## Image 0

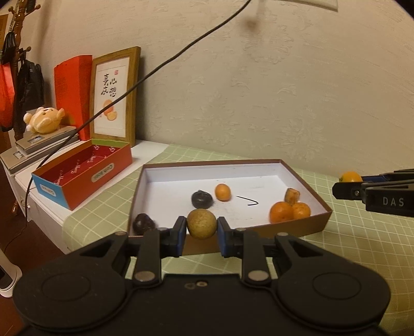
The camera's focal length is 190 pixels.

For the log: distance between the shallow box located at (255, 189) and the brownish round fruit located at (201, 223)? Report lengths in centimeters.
around 29.2cm
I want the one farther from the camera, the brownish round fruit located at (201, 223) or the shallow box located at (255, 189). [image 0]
the shallow box
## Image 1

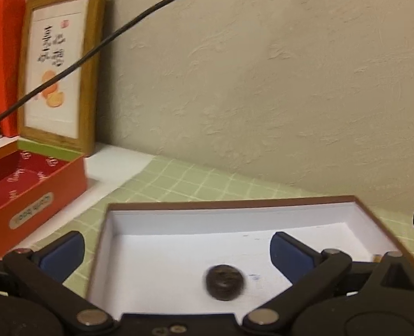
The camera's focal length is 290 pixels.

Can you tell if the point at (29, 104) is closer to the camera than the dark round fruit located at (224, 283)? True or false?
false
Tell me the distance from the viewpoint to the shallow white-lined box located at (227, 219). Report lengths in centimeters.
around 34.6cm
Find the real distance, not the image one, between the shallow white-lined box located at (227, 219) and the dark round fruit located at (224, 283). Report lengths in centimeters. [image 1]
around 10.3cm
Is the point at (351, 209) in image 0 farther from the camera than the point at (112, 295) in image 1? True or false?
true
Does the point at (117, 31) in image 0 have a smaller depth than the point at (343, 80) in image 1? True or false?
false
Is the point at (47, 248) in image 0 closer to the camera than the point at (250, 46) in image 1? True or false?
false
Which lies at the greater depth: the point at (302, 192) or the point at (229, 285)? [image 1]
the point at (302, 192)
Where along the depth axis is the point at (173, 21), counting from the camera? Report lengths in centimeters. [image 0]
around 45.7cm
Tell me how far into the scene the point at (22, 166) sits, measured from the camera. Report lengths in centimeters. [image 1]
around 44.9cm
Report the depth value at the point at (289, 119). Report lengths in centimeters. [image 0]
around 48.3cm
